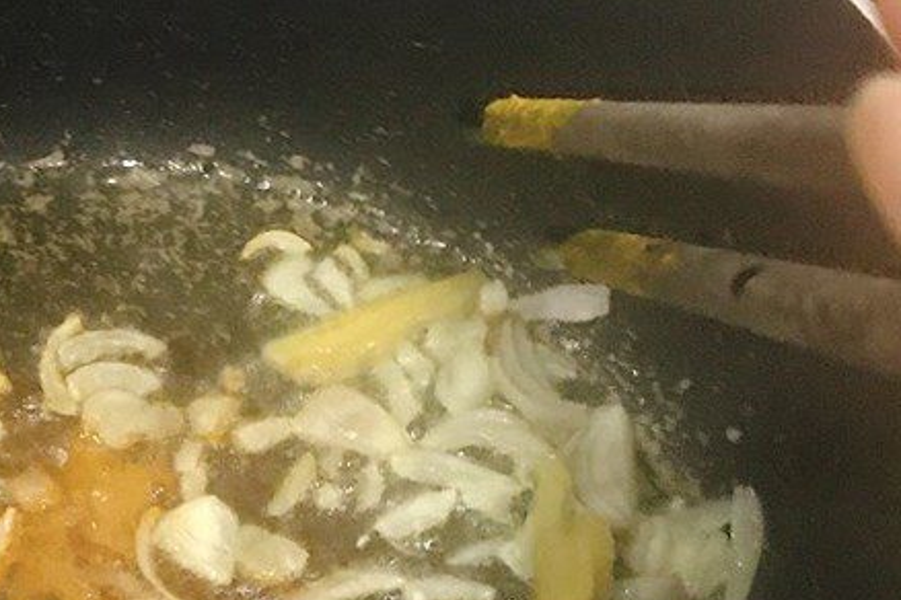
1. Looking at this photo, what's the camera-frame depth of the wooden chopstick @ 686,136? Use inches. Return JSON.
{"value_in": 14.6}
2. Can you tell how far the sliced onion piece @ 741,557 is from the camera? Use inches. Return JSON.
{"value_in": 15.9}
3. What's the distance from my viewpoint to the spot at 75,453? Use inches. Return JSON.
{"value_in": 16.2}
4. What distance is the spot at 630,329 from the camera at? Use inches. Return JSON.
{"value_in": 16.7}
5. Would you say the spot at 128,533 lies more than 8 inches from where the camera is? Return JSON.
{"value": true}
